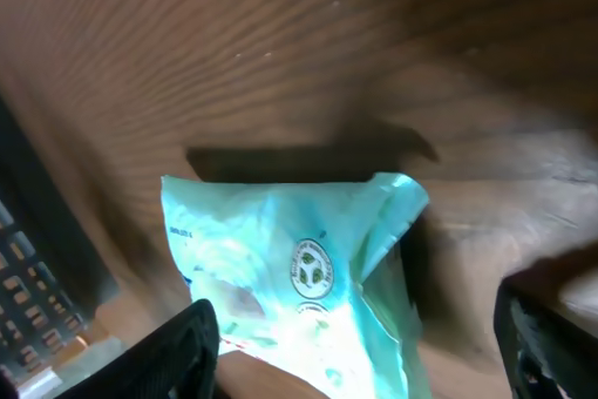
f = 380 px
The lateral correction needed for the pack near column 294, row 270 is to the left.
